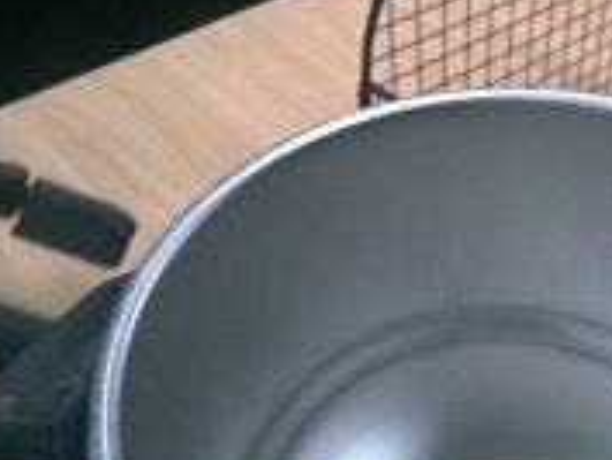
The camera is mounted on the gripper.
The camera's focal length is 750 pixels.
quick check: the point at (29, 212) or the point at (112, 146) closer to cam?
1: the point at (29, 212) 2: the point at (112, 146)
1: the point at (29, 212)
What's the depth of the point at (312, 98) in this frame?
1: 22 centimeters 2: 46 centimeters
2: 46 centimeters
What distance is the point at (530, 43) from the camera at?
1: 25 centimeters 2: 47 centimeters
2: 47 centimeters
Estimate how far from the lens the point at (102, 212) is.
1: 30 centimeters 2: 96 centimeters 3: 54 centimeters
1: 30 centimeters
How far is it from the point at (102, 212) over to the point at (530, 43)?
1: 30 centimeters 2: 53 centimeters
1: 30 centimeters
